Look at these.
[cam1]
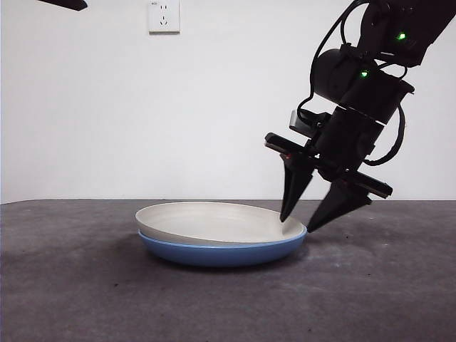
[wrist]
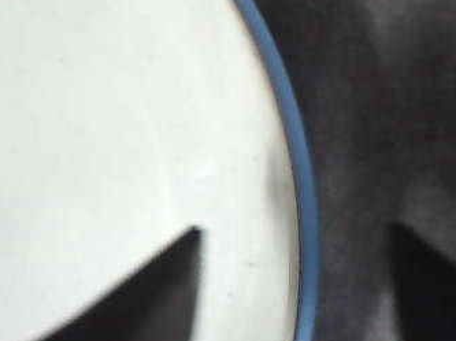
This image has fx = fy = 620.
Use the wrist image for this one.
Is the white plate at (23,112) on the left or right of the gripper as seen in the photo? Left.
